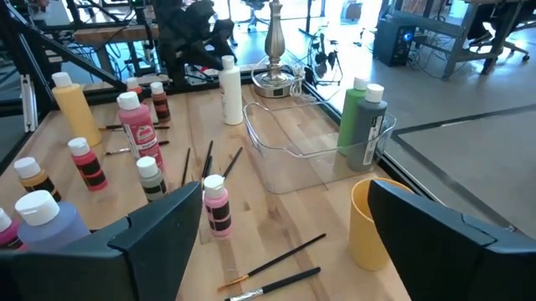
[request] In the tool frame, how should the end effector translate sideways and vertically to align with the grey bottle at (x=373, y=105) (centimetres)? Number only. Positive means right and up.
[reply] [16.5, -3.5]
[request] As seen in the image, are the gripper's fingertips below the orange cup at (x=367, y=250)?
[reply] No
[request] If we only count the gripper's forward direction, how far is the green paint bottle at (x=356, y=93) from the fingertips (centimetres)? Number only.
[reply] 39.7
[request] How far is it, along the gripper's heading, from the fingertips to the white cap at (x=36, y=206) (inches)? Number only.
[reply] 4.6
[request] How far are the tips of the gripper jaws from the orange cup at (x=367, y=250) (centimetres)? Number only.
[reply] 28.0
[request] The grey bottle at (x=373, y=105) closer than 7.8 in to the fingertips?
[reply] No
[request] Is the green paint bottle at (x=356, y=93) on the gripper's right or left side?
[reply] right
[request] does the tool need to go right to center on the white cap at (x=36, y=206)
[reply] No
